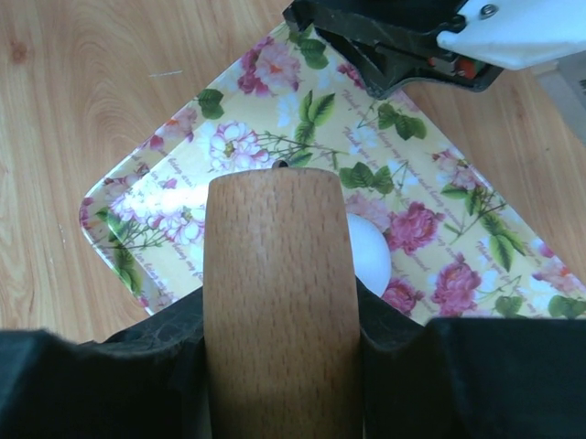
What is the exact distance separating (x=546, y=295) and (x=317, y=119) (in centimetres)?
19.3

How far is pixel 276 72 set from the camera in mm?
268

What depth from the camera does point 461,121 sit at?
0.869 ft

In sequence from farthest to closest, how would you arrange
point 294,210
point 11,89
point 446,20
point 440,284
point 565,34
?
point 11,89 → point 440,284 → point 446,20 → point 565,34 → point 294,210

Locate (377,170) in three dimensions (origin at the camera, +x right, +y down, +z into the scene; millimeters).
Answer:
(57, -33, 261)

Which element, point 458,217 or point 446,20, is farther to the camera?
point 458,217

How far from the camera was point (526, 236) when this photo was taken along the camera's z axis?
0.816 feet

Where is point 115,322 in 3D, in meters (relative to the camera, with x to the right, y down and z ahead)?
(-0.118, 0.069, 0.265)

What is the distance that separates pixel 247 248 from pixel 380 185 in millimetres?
192

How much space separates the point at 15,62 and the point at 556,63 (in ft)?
1.068

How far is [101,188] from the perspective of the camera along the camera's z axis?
25.9cm

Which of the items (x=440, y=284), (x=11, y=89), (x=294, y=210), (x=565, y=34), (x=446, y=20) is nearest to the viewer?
(x=294, y=210)

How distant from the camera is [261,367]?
3.12 inches

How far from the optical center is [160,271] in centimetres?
26.3

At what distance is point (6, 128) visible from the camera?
276mm

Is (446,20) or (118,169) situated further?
(118,169)

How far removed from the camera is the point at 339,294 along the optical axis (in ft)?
0.278

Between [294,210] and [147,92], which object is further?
[147,92]

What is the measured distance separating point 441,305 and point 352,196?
0.093 m

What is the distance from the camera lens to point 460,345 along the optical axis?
3.4cm

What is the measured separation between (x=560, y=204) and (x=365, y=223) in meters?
0.136

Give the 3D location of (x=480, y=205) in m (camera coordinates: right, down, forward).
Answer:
(0.125, -0.009, 0.257)

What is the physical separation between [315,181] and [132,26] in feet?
0.841
